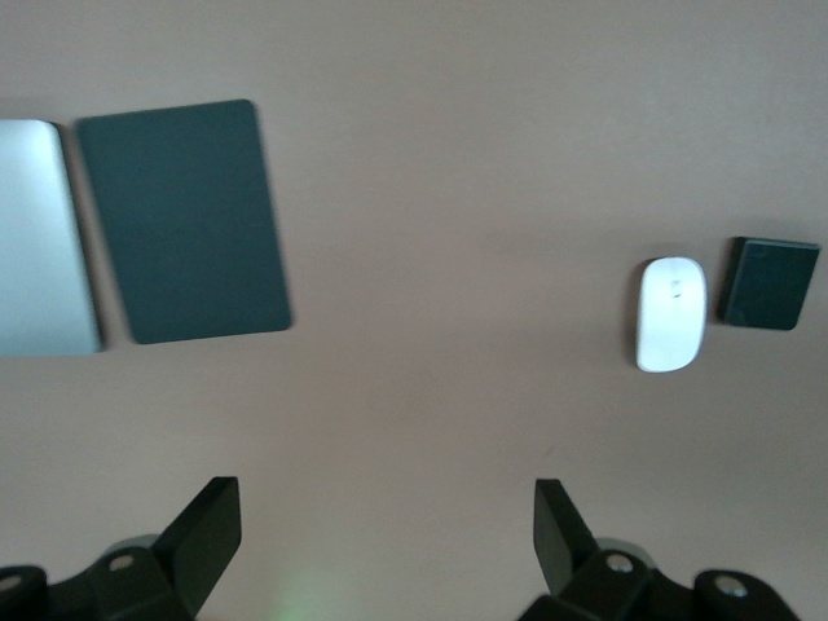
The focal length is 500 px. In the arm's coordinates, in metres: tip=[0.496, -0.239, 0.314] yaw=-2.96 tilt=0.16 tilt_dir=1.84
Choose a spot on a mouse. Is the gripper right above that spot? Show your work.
Mouse: at (672, 331)
Going straight down, the gripper lands at: (401, 299)
Offset right in the image ≈ 0.252 m
Offset up in the image ≈ -0.032 m
Image right, in the arm's axes = (cos(yaw), sin(yaw)) = (cos(-2.96), sin(-2.96)) = (-0.984, -0.181)
Image up, in the arm's axes = (-sin(yaw), cos(yaw)) = (0.181, -0.984)
Move = offset right × image right + offset up × image up = 0.252 × (-0.984, -0.181) + (-0.032) × (0.181, -0.984) = (-0.254, -0.014) m
Goal = tip + move = (0.496, -0.239) + (-0.254, -0.014) = (0.242, -0.253) m
Length of the move = √((-0.254)² + (-0.014)²) = 0.254 m
Lined up (within 0.02 m)? 0.254 ≥ 0.02, so no
